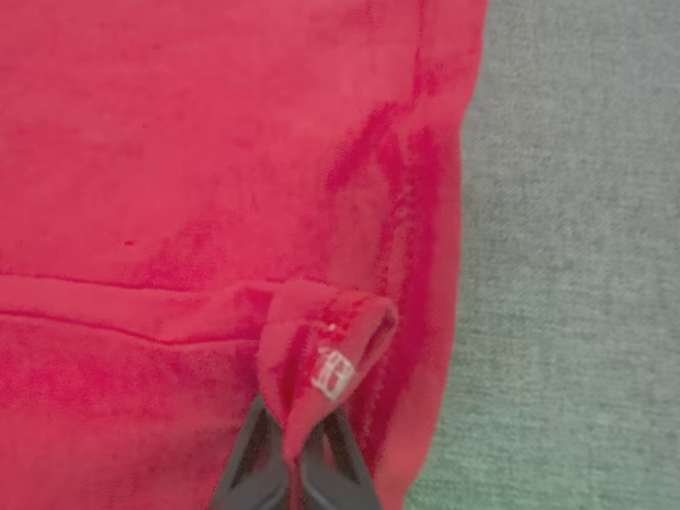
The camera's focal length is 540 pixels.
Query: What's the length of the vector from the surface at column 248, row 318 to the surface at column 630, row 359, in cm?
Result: 7.8 cm
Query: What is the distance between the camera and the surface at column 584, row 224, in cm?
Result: 12.8 cm
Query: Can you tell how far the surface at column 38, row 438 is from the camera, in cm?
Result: 10.2 cm
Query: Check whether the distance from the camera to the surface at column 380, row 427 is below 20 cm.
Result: Yep
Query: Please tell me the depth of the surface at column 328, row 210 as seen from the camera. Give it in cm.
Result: 12.3 cm
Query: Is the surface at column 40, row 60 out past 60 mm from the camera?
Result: Yep
